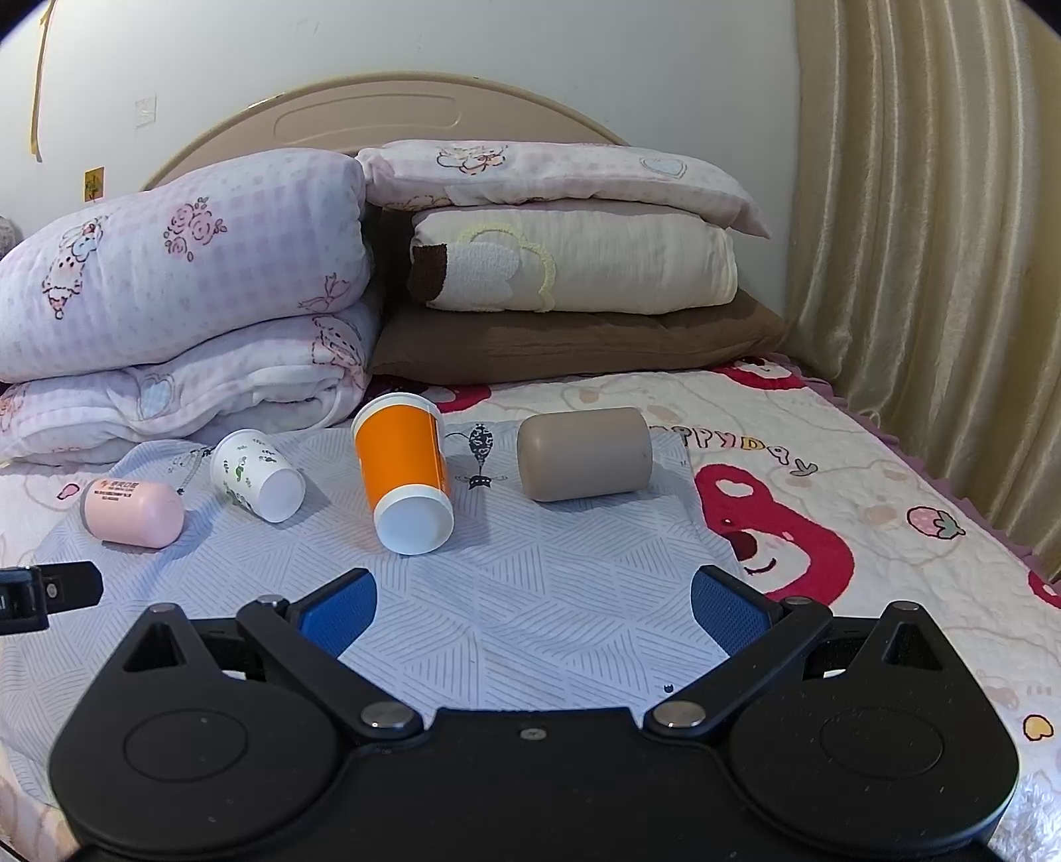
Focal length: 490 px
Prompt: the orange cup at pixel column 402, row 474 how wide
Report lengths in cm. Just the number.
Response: 6.9

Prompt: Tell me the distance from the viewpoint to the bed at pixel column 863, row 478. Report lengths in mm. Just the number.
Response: 507

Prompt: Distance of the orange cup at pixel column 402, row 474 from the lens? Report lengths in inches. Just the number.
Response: 14.1

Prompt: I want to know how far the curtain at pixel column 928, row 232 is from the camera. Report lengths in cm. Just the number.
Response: 67.1

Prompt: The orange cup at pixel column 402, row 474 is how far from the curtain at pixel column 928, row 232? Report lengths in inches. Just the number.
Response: 41.6

